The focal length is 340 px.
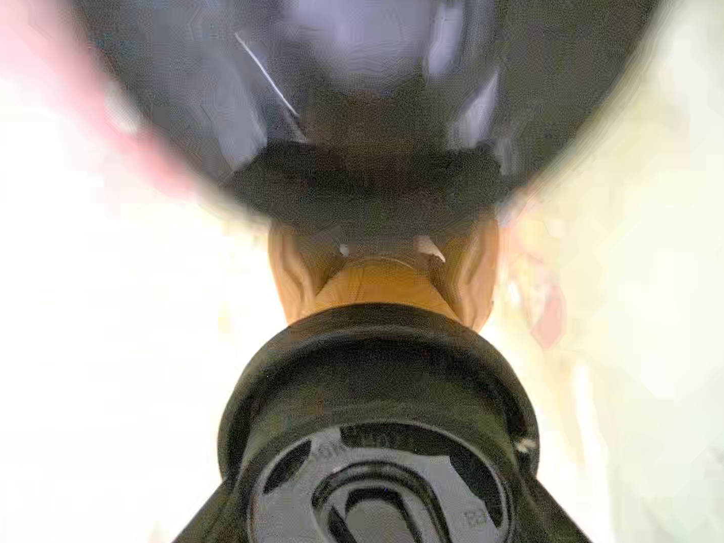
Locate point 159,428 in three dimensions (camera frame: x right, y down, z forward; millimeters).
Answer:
(-159, 117, 278)

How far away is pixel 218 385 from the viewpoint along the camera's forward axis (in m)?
0.257

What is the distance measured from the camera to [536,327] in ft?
0.752

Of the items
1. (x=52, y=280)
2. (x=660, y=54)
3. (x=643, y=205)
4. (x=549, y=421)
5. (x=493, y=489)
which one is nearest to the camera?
(x=493, y=489)

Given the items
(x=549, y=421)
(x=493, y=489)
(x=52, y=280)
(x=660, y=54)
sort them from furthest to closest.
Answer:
(x=549, y=421) → (x=52, y=280) → (x=660, y=54) → (x=493, y=489)

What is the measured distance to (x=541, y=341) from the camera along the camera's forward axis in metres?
0.234

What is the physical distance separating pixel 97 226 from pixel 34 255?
0.152ft

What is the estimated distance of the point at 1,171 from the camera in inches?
7.41

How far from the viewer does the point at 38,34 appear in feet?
0.514

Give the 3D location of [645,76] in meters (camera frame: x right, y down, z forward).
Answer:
(0.138, -0.089, 0.161)

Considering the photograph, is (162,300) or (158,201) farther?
(162,300)

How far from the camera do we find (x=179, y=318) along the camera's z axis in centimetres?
23.1

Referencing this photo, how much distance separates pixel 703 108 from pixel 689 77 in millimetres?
18

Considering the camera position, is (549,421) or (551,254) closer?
(551,254)

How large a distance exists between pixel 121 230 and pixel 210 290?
0.056 meters

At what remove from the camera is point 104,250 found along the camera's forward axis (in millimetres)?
209

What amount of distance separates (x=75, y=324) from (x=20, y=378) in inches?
2.73

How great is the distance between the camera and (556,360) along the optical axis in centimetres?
24.1

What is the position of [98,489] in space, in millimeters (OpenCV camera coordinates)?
(-233, 182, 315)

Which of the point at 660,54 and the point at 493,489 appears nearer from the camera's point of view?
the point at 493,489

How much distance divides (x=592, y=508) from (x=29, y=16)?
0.495 meters

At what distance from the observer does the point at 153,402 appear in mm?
265

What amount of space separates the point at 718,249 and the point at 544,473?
231mm
